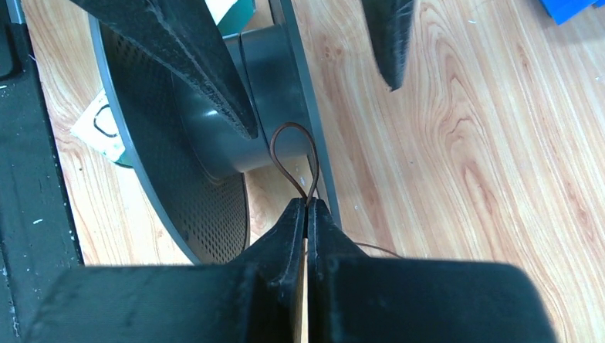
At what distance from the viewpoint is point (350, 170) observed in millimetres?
300

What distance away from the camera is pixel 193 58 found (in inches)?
3.57

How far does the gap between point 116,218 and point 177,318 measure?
31.5 centimetres

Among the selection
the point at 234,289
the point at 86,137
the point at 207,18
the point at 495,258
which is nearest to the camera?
the point at 234,289

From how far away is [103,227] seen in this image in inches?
11.89

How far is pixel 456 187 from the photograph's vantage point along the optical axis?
29.6 cm

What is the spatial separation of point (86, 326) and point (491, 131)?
33.5cm

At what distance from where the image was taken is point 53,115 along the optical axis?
312 mm

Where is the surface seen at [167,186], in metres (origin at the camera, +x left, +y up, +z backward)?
(0.055, -0.006, -0.135)

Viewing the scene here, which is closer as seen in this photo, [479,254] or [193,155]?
[193,155]

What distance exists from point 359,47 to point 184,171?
8.78 inches

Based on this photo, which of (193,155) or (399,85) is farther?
(193,155)

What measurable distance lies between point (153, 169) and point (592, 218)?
1.174 ft

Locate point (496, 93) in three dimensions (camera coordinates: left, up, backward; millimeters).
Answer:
(-180, 72, -302)

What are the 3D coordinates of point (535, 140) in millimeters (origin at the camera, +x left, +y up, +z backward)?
(-213, 29, -297)

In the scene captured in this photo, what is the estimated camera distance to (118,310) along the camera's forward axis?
0.104 feet

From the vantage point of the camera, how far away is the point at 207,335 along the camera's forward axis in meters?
0.030

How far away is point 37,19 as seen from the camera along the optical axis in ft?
1.051

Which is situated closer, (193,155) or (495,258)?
(193,155)

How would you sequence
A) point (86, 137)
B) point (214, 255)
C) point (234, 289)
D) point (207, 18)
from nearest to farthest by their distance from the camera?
1. point (234, 289)
2. point (207, 18)
3. point (214, 255)
4. point (86, 137)

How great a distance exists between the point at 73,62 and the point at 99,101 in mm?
86

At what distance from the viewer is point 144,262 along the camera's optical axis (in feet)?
0.979

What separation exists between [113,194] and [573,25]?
457 mm
